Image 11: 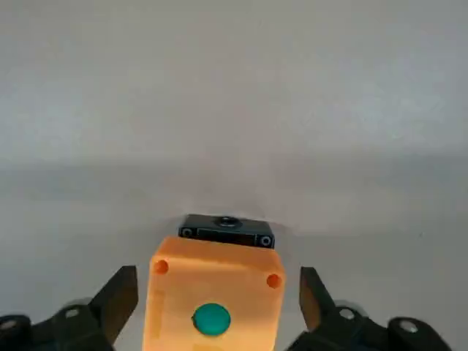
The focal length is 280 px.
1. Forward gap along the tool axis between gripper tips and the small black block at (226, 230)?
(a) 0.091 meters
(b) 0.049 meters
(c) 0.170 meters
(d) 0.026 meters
b
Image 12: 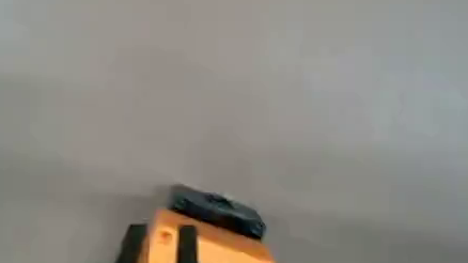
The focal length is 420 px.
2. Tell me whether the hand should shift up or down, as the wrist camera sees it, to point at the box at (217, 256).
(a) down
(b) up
a
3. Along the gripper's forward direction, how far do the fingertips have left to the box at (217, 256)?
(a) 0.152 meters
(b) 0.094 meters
b
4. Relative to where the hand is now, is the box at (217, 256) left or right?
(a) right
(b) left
a
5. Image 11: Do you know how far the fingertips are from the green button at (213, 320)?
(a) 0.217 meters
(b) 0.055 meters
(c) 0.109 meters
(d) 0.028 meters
d
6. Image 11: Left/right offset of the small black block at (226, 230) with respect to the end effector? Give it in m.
0.001 meters to the right
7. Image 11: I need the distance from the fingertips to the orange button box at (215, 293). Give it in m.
0.012 meters
